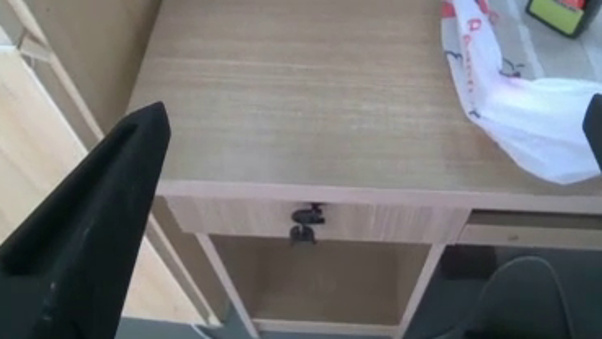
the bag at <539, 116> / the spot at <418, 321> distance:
781 millimeters
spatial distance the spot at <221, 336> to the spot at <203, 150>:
717 millimeters
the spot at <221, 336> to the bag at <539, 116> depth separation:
701 millimeters
